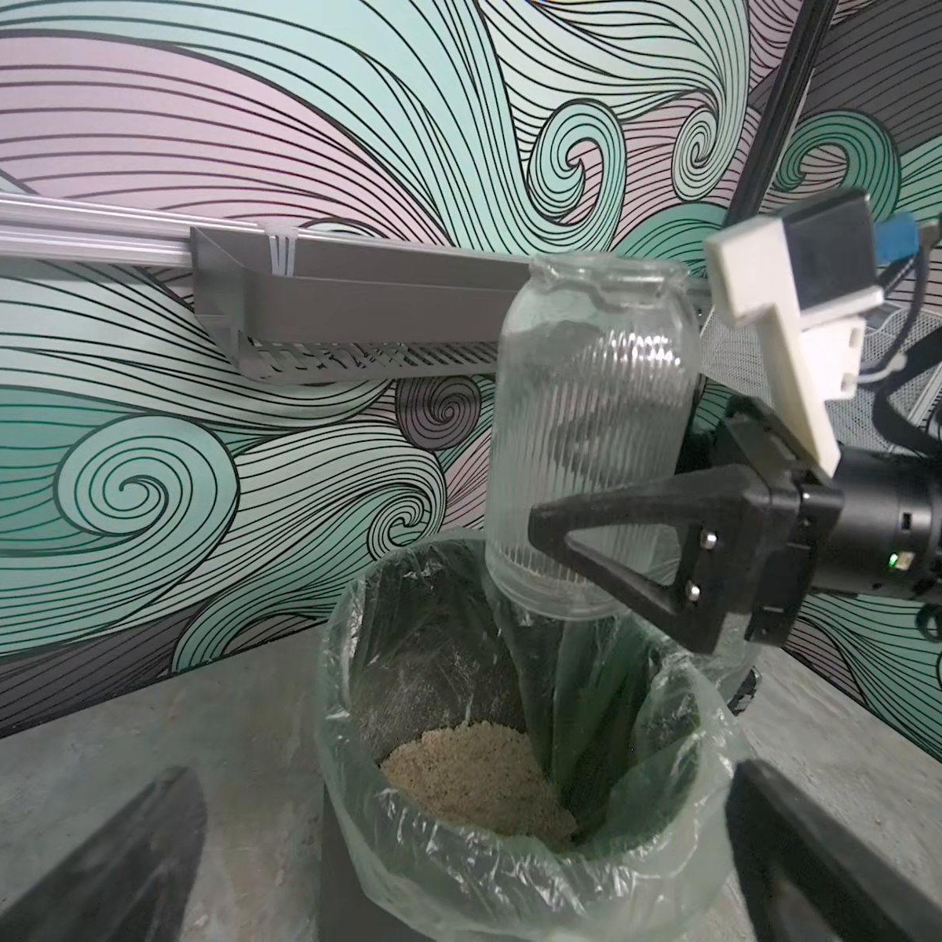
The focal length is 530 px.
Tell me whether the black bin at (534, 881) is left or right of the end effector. The black bin at (534, 881)? right.
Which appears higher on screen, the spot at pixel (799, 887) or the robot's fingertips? The robot's fingertips are higher in the image.
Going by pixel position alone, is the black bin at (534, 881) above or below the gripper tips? In the 2D image, the black bin at (534, 881) is below the gripper tips.
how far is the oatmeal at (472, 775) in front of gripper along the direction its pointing Still 21.0 centimeters.
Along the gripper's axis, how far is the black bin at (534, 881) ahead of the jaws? That'd be 4.9 centimeters.
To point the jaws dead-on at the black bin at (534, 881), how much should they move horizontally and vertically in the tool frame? Shift 2.6 centimeters right and 12.3 centimeters down.
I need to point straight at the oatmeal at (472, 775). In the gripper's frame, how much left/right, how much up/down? Move the gripper 0.6 centimeters right and 29.3 centimeters down.
